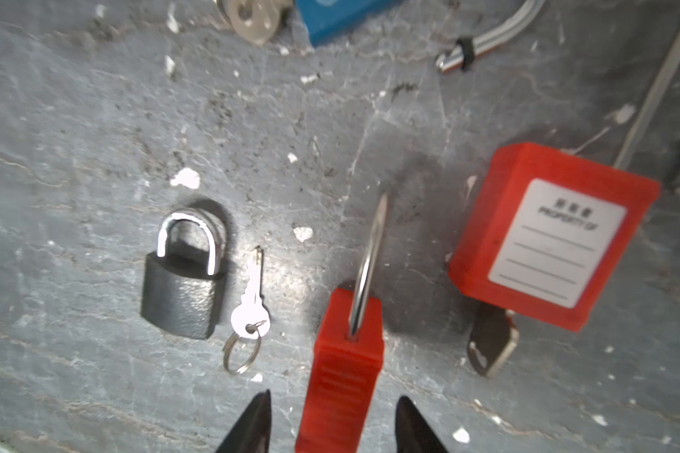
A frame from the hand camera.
If a gripper meant to grasp the leftmost of the blue padlock at column 340, row 17 or the black padlock at column 185, row 297 in the image slipped onto the other one, which did it end up grasping?
(A) the black padlock (B) the blue padlock

B

Splitting the image down the middle and listing items per half, on which half's list, left or right, does the black padlock at column 185, row 297 not appear?
(A) right (B) left

A

Consider two claims. First: the red padlock at column 348, row 345 is farther from the lens than the loose key at column 251, row 310. Second: the loose key at column 251, row 310 is farther from the lens than the red padlock at column 348, row 345. Which one is correct, the second claim or the first claim?
(A) the first claim (B) the second claim

B

